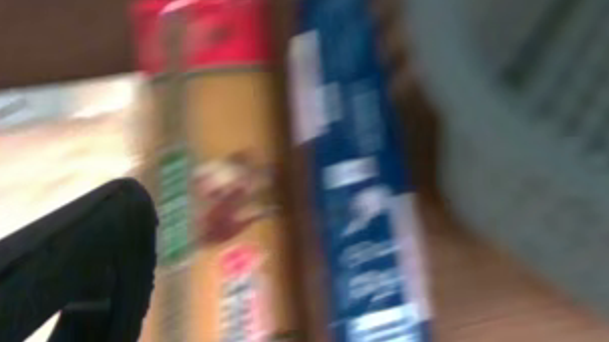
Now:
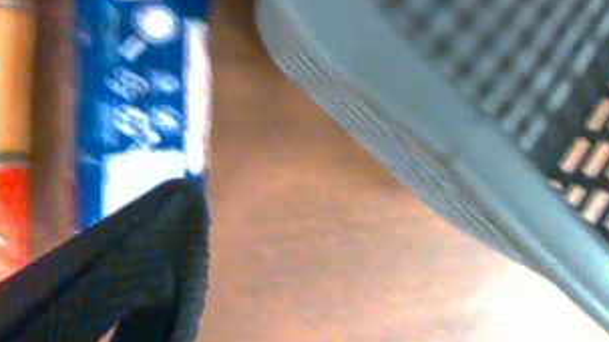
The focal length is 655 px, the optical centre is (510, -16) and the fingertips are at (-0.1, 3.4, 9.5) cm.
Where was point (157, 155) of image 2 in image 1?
[386, 311]
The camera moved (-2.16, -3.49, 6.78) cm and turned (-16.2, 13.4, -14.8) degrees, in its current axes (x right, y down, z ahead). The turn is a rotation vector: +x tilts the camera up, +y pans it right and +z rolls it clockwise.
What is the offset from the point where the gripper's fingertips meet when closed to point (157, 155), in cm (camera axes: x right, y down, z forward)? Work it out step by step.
Match in image 1: (386, 311)
Lens distortion: small
With the camera's turn undone = (386, 311) rotated by (16.2, -13.4, 14.8) degrees = (178, 62)
Shift in y = 62 - 155 = -93 px
Pixels from centre = 62 - (-16) = 78 px
Depth = (focal length × move down - pixels from centre × move ahead) / shift = (655 × (-3.49) - 78 × 6.78) / (-93) = (-2285.95 - 528.84) / (-93) = -2814.79 / (-93) = 30.3 cm
Right of the camera ≈ -16.5 cm
Down from the camera ≈ 8.0 cm
Offset = (right, down, depth) - fingertips = (-16.5, 8.0, 30.3) - (-0.1, 3.4, 9.5) = (-16.4, 4.6, 20.8) cm
Is that point where the fingertips would close? no
